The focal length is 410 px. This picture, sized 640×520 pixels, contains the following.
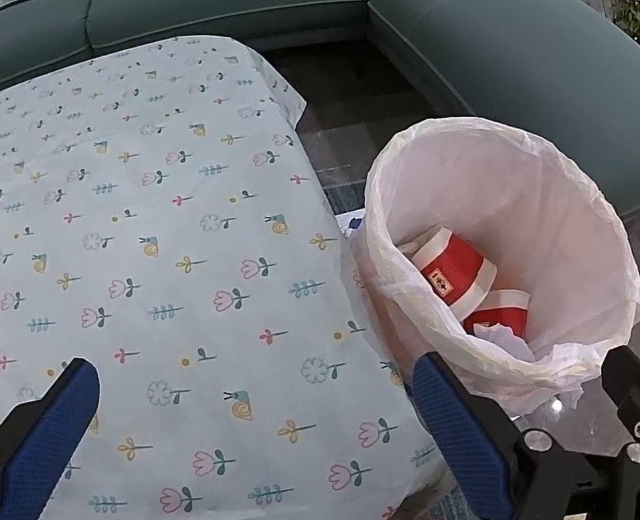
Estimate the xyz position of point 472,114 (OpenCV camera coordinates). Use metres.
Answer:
(0.272, -0.245, 0.646)

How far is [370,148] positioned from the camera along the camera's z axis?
1.015 m

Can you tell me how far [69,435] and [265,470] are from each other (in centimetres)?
15.6

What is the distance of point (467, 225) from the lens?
1.469 feet

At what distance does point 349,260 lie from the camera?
0.296m

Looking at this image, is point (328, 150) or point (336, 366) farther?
point (328, 150)

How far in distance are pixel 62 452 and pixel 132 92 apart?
16.84 inches

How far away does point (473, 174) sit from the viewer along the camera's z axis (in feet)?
1.297

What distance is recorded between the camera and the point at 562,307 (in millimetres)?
375

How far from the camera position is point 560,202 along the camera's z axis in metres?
0.363

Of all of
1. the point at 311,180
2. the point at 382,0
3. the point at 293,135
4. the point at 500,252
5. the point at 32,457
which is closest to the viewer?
the point at 32,457

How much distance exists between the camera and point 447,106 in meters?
0.746

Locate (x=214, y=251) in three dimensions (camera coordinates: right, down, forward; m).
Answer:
(-0.077, -0.006, 0.292)

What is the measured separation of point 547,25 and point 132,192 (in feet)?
2.829

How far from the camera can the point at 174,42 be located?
1.533 feet

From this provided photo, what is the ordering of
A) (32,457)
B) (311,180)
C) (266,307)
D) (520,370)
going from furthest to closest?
(311,180)
(266,307)
(520,370)
(32,457)

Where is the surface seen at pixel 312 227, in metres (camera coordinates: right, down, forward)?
(-0.006, -0.024, 0.307)

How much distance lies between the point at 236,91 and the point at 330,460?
35.8cm

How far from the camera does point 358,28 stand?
98.6 cm

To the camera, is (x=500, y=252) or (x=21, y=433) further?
(x=500, y=252)

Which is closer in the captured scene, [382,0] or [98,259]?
[98,259]

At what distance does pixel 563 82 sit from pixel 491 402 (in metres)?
0.690

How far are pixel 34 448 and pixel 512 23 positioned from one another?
2.933 ft
